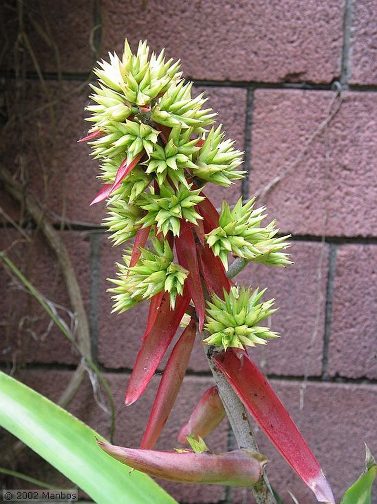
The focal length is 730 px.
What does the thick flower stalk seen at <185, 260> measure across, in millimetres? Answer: 178 millimetres, roughly.
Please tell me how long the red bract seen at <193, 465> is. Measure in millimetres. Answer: It's 159 millimetres long.
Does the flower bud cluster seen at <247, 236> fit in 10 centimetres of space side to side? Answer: yes
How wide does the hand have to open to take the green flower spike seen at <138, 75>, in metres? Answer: Something like 0.083 metres.
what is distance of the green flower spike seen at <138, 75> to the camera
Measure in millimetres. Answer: 706 millimetres or so.
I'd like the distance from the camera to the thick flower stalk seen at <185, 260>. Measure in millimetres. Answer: Close to 736 millimetres.
